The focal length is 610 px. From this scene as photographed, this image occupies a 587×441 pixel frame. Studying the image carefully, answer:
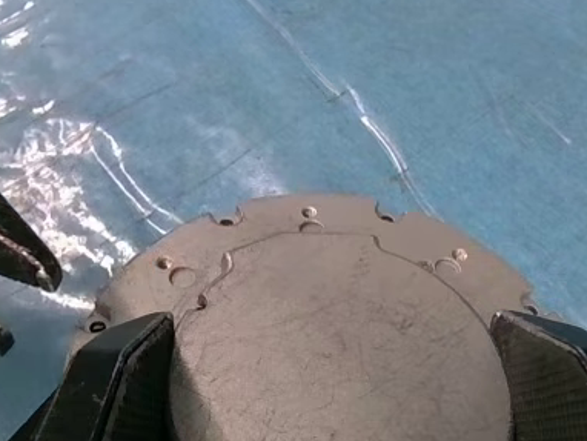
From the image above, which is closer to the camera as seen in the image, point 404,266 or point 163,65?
point 404,266

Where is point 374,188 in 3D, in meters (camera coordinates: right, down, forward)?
(0.021, -0.008, 0.162)

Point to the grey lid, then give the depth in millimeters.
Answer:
[334,380], 91 millimeters

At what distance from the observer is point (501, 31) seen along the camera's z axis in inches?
7.30

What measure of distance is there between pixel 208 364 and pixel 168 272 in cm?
2.4

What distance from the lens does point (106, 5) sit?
21.5 cm

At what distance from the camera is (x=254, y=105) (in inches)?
7.19

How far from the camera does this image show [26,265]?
0.081m

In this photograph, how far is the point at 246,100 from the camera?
7.25 inches

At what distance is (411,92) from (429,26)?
26 millimetres

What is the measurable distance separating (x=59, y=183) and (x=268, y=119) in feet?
0.209

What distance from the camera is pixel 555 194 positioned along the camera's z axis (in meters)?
0.155

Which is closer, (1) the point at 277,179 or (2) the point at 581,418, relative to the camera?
(2) the point at 581,418

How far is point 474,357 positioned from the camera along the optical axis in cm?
9.5

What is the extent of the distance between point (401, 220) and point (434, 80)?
0.238 ft

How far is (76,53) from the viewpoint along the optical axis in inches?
8.06

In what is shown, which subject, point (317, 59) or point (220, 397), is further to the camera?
point (317, 59)

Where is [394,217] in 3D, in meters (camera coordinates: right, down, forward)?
(0.020, 0.000, 0.122)
